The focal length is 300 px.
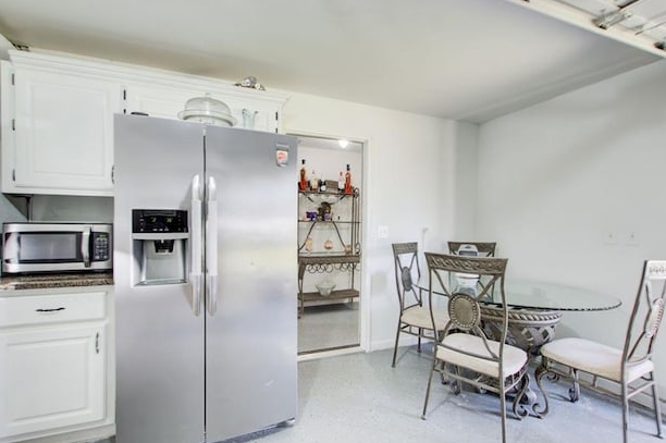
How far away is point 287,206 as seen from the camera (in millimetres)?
1866

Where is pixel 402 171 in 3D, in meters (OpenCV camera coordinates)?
(0.74, -0.54, 3.26)

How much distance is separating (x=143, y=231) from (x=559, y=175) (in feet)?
10.7

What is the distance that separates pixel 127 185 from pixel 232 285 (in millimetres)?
745

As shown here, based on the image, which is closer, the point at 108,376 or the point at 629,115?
the point at 108,376

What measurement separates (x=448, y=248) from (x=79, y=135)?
10.8ft

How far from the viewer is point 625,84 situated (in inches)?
91.7

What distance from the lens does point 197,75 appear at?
2.39 m

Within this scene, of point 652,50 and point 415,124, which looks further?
point 415,124

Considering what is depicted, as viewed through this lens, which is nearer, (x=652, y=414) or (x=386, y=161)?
(x=652, y=414)

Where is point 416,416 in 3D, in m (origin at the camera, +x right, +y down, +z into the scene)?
(0.56, 1.30, 2.04)

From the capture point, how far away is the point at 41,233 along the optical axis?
1.80 metres

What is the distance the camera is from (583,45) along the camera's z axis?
6.36ft

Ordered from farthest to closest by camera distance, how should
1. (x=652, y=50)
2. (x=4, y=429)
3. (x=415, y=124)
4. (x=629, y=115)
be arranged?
(x=415, y=124), (x=629, y=115), (x=652, y=50), (x=4, y=429)

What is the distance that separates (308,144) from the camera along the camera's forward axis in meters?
4.38

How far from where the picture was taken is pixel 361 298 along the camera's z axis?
3.15 meters

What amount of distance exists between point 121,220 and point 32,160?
0.90 meters

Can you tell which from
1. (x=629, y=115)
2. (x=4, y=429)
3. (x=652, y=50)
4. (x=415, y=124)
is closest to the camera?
(x=4, y=429)

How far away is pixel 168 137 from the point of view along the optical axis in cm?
158

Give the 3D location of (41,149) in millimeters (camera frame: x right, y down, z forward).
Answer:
(-1784, -439, 1837)

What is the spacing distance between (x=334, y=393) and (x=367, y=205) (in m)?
1.69

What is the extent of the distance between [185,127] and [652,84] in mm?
3157

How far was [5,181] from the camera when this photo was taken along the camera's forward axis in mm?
1786
